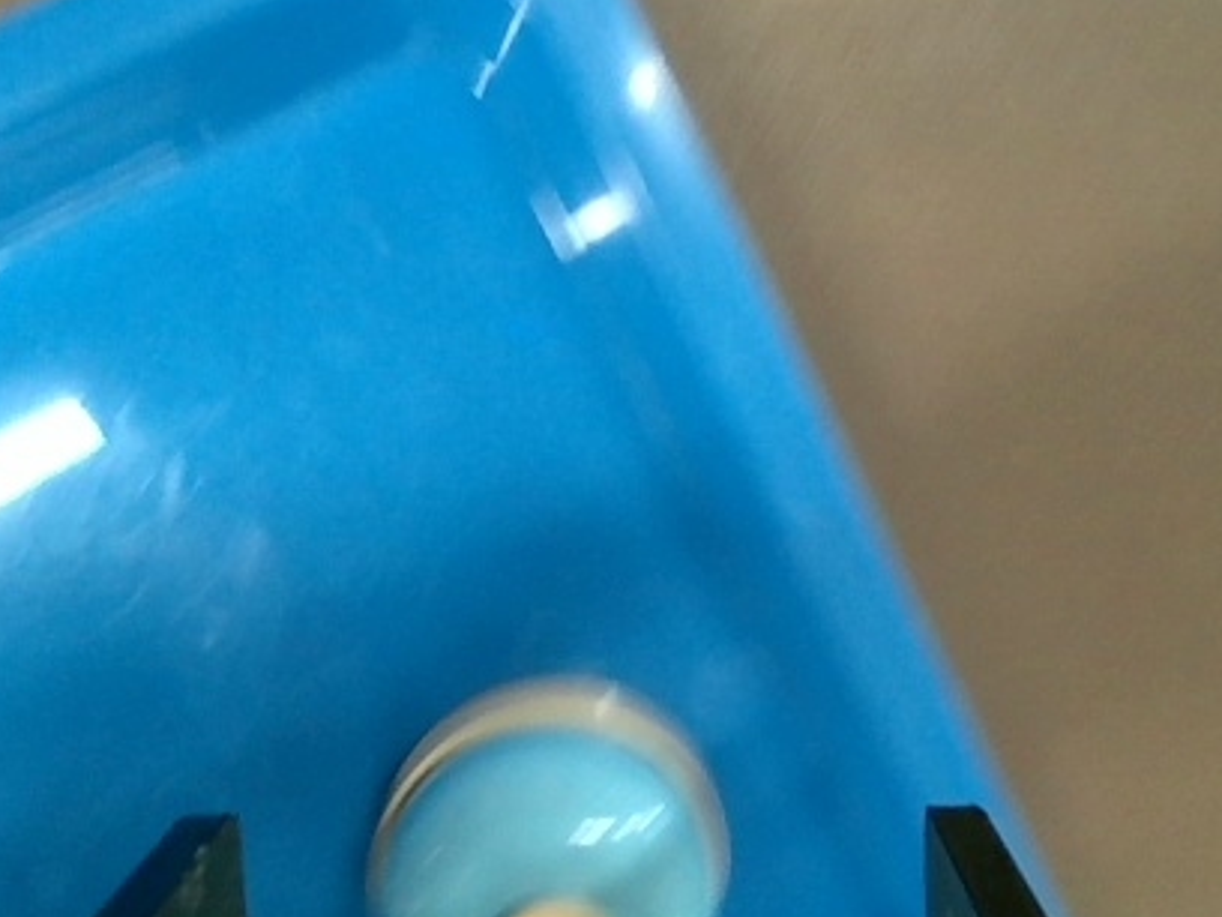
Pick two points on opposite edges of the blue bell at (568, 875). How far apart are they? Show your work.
True size ≈ 6.5 cm
Opposite edges: (366, 875), (729, 875)
Size in pixels = 729 - 366 = 363 px
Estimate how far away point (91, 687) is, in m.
0.21
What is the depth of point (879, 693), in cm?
19.7
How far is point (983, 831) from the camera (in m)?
0.14
